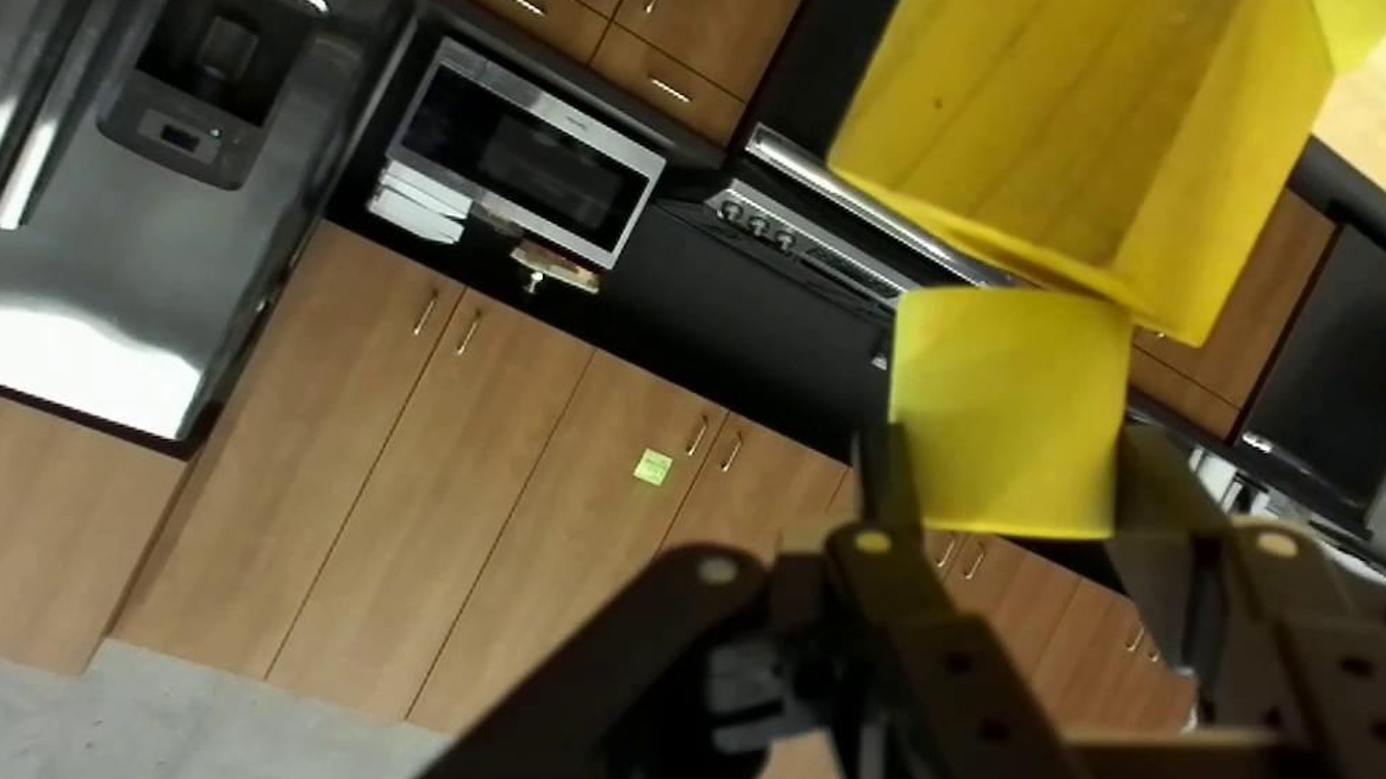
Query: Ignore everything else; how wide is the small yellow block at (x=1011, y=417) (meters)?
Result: 0.036 meters
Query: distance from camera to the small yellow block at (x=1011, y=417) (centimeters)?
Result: 15.5 centimeters
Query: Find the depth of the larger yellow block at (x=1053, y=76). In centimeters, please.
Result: 14.0 centimeters
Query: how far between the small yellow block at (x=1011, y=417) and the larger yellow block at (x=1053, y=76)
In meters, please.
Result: 0.049 meters
